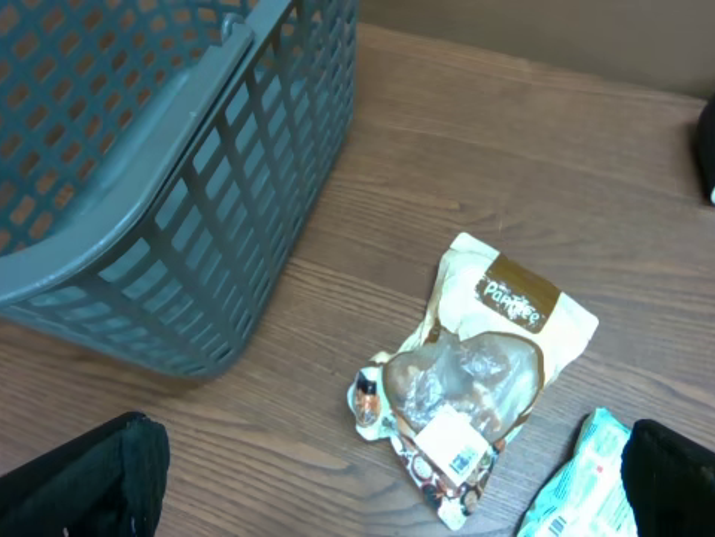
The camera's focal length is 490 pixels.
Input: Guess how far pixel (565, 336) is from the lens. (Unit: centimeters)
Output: 42.5 cm
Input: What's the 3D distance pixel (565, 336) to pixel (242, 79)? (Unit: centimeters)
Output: 33.8 cm
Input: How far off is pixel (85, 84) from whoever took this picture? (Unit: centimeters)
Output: 49.7 cm
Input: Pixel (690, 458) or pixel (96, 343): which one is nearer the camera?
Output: Pixel (690, 458)
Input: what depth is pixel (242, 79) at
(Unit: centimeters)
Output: 26.9 cm
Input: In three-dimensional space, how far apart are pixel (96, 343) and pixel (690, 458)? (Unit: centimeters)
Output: 30.7 cm
